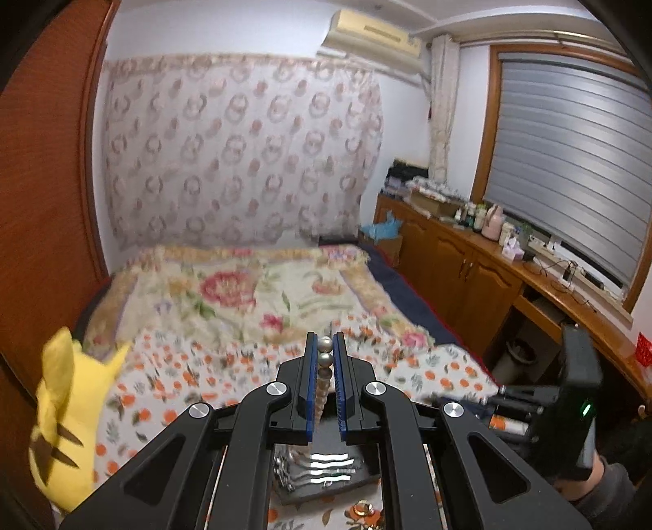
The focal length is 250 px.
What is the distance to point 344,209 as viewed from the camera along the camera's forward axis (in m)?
2.143

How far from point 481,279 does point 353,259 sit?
0.789 metres

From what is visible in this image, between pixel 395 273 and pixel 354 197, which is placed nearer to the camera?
pixel 395 273

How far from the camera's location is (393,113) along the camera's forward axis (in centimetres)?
183.1

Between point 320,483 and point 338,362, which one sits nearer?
point 338,362

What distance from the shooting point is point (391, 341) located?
0.825 m

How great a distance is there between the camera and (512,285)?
1.091 m

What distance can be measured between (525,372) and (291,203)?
215.7 cm

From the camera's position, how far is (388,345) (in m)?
0.773

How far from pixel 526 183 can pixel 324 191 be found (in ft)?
5.332

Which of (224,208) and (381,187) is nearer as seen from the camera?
(224,208)

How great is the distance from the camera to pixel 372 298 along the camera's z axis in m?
1.096

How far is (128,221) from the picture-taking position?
4.986 ft

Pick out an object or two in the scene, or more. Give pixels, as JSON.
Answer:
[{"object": "pearl strand", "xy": [325, 358]}]

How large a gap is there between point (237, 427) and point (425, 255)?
1.843 metres

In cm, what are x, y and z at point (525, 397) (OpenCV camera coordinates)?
(19.9, 11.9, 16.8)

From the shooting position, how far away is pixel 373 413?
72 millimetres

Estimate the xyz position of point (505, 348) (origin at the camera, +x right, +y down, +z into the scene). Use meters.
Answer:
(1.200, 0.474, 1.311)
